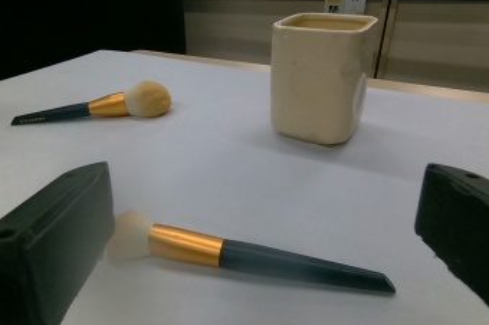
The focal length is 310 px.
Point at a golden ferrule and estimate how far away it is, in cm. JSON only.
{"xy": [177, 243], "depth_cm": 19.0}
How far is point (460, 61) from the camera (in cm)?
125.3
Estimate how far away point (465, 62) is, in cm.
124.7
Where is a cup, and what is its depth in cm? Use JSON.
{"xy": [321, 52], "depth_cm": 25.8}
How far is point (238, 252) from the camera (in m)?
0.184
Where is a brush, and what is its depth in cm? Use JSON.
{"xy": [141, 239], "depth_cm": 19.2}
